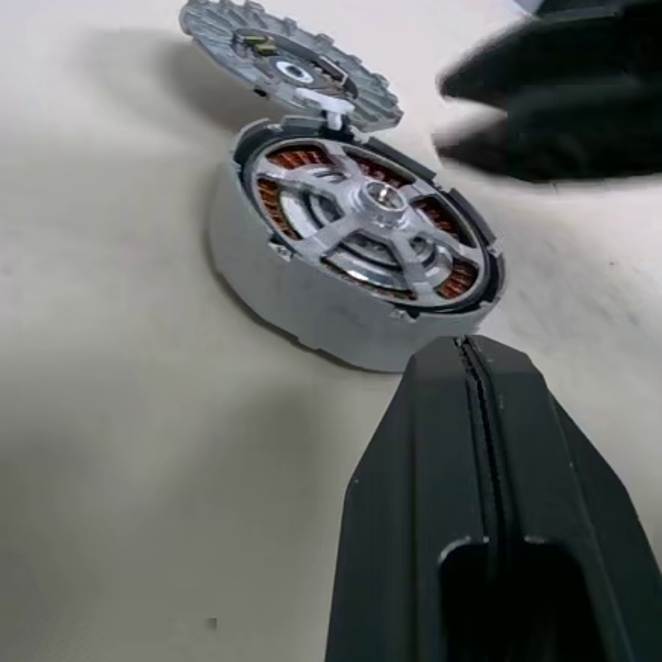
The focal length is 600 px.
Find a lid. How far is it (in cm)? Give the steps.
Pixel: (294, 67)
Edge pixels: (180, 13), (400, 114)
Size in pixels = sqrt((400 - 180)^2 + (114 - 13)^2) = 242 px
Physical size ≈ 9.4 cm
Distance = focal length * physical size / size in pixels = 600 * 9.4 / 242 = 23.3 cm
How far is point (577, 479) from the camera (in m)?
0.065
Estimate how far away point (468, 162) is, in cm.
16.4
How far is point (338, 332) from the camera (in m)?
0.163
